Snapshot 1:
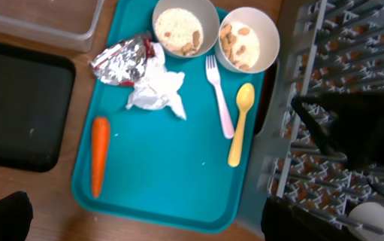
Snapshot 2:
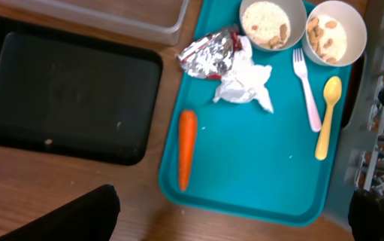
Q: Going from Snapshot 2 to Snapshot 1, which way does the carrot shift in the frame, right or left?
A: Left
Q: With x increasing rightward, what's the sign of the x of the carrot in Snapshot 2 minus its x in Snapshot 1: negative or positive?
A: Positive
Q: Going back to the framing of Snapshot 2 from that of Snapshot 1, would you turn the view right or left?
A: Left
